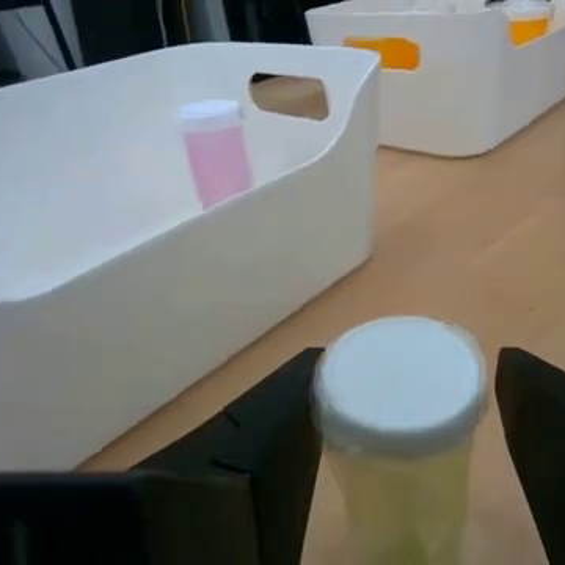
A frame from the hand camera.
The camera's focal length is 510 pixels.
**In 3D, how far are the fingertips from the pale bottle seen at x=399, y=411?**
~3.4 centimetres

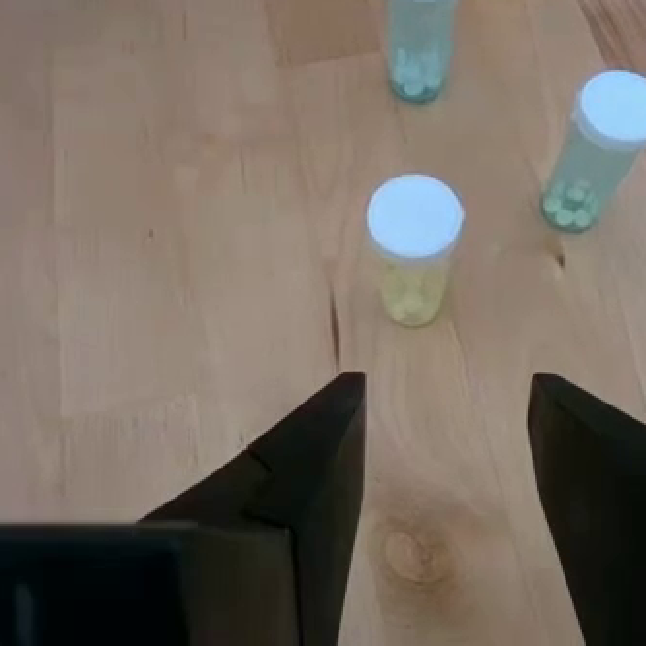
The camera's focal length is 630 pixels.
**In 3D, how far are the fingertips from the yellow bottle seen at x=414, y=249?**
~7.5 centimetres

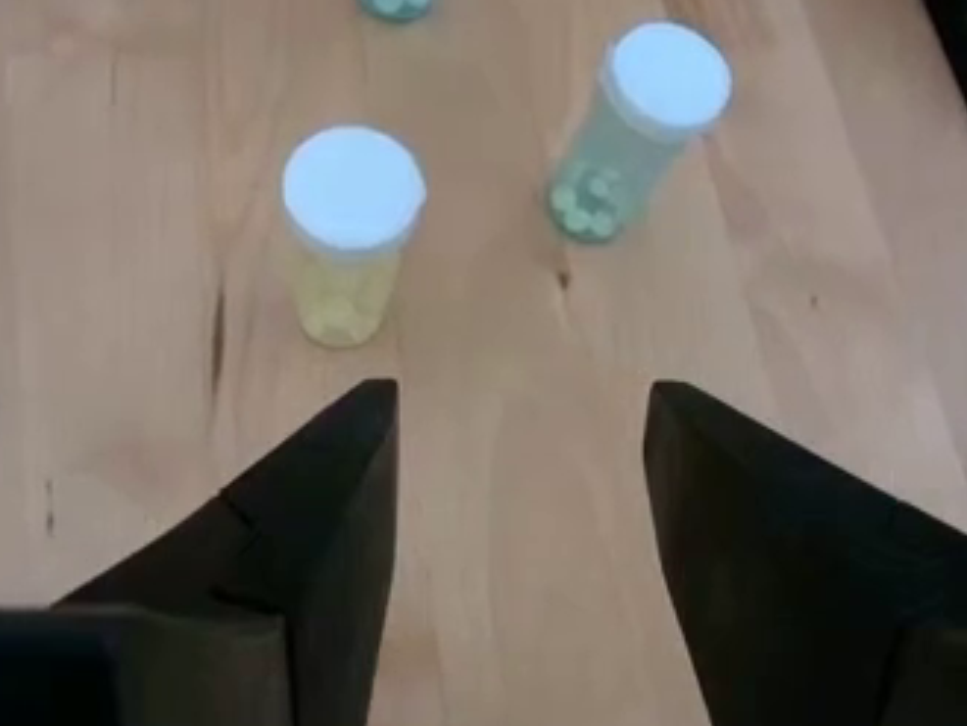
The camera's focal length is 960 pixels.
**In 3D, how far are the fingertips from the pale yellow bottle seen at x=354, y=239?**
~8.0 centimetres

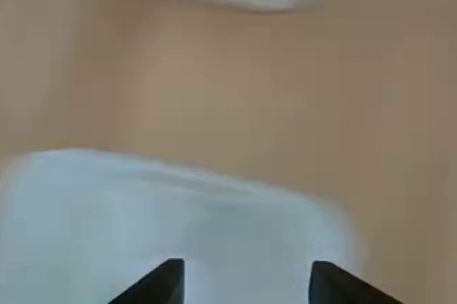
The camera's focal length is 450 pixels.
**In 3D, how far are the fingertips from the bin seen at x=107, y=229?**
~15.4 centimetres

